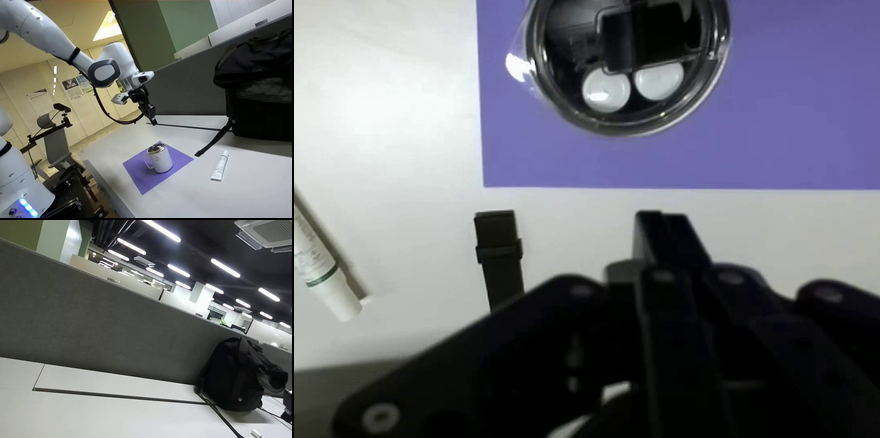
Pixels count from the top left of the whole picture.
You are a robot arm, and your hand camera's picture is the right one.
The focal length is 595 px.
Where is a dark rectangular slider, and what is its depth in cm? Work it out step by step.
Pixel: (655, 38)
Opposite edges: (600, 48), (685, 24)
Span in pixels = sqrt((685 - 600)^2 + (48 - 24)^2) = 88 px
True span ≈ 3.6 cm
Distance from the camera = focal length * true span / span in pixels = 595 * 3.6 / 88 = 24.3 cm
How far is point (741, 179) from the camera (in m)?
0.39
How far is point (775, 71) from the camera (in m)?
0.35
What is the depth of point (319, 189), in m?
0.38
